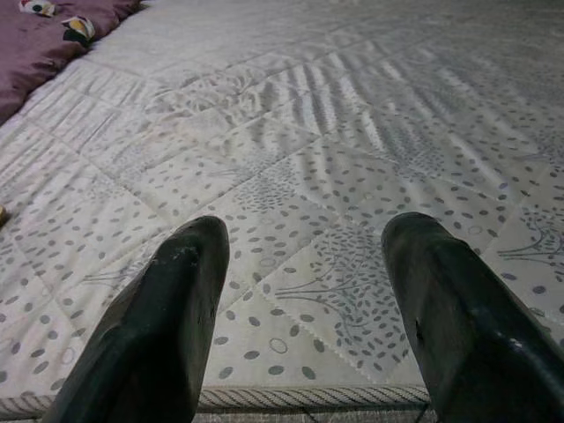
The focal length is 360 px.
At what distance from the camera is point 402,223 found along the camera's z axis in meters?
0.098

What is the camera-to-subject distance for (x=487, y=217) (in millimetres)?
286

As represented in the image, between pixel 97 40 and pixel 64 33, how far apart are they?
0.089 metres

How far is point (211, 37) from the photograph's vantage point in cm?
78.6

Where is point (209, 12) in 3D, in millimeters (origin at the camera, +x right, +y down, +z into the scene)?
(-207, -556, 993)

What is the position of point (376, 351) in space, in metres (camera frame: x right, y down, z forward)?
(0.054, 0.080, 0.207)

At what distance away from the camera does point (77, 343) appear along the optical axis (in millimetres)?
227

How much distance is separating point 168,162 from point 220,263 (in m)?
0.317

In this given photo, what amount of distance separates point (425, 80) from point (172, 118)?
1.181 feet

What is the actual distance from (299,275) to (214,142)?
0.224m

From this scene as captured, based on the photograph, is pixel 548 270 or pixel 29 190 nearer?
pixel 548 270

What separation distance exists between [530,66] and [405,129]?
29.6 cm

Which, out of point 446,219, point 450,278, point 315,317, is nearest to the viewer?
point 450,278

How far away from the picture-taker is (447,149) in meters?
0.368

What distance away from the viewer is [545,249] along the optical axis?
25.5 centimetres

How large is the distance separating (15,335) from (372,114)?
0.406 meters

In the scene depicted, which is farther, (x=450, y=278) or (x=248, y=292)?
(x=248, y=292)

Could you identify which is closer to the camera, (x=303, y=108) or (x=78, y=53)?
(x=303, y=108)

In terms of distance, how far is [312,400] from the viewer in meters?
0.191

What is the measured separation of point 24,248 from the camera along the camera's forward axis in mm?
301

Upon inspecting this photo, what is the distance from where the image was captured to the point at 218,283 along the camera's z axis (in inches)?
3.77

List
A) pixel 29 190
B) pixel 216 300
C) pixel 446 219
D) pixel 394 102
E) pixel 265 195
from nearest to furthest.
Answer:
pixel 216 300, pixel 446 219, pixel 265 195, pixel 29 190, pixel 394 102

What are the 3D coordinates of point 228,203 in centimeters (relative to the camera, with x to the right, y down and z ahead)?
(-5.0, -0.8, 32.4)
